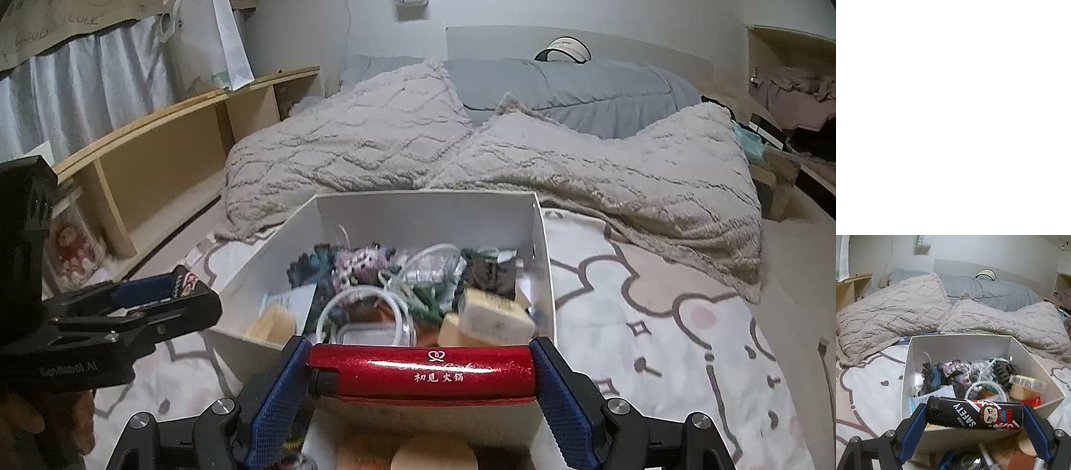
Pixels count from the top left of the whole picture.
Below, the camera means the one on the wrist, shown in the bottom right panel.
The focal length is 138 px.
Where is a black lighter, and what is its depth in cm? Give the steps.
Position in the image: (974, 413)
Endpoints: (973, 429), (975, 400)
Apparent size = √((975 − 973)² + (429 − 400)²) = 29 px
Real size ≈ 2.3 cm
Depth = focal length × real size / apparent size = 138 × 2.3 / 29 = 10.9 cm
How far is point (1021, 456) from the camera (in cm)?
20.8
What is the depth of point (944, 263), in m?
0.89
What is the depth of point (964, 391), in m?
0.26
